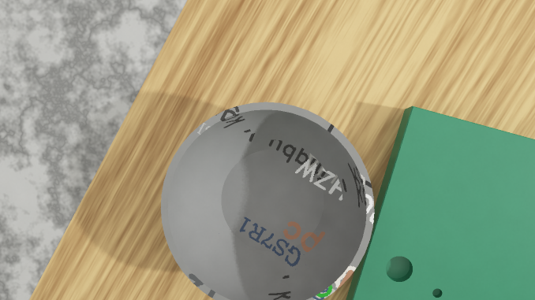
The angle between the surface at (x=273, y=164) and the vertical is 90°.
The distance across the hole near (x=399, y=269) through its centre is 0.013m.
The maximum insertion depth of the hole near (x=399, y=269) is 0.006m.
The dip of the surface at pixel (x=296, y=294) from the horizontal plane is 78°.
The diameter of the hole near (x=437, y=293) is 0.005m.
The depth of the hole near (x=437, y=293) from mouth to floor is 0.003m.
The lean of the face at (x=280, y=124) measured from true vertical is 28°.
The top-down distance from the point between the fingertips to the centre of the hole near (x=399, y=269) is 0.057m.
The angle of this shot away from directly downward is 6°.
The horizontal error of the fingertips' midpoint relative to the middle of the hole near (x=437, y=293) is 0.078m.
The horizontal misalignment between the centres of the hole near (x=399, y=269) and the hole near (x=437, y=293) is 0.022m.
